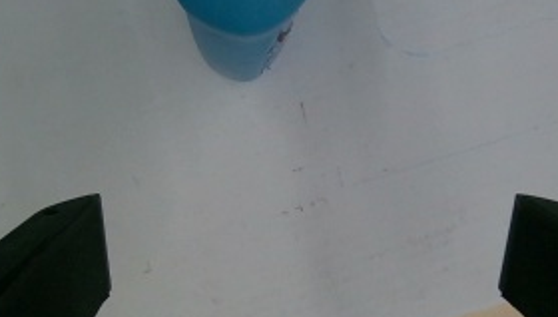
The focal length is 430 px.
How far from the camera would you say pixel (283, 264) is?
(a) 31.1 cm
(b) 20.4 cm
a

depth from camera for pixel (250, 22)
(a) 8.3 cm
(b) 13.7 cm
b

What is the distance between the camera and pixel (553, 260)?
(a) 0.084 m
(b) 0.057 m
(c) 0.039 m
a

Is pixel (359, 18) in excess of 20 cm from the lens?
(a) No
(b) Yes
b

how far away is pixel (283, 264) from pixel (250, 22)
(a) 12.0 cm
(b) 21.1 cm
b

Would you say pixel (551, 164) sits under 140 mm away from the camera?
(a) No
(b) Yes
a

